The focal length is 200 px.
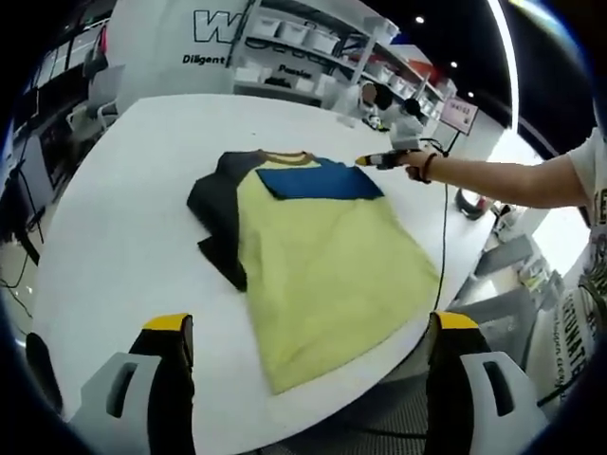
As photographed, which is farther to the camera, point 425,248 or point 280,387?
point 425,248

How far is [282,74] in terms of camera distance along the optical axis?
2.126 meters

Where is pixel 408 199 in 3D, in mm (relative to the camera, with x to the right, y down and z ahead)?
(295, -83, 540)

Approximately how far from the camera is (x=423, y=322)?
0.809 feet

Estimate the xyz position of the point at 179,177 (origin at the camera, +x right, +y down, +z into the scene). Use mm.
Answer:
(-227, -88, 294)

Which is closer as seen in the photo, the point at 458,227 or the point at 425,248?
the point at 425,248

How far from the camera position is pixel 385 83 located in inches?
92.91

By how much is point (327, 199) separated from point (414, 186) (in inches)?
18.32

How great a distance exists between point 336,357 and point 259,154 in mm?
395

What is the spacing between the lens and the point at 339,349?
0.186 m

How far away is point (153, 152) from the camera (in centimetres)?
31.8

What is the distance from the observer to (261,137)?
1.634 feet

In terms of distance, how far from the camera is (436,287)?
31.0 centimetres

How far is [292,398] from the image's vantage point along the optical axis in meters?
0.139

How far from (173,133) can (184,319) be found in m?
0.515

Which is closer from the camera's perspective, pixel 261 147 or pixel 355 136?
pixel 261 147

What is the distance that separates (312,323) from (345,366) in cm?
6.3
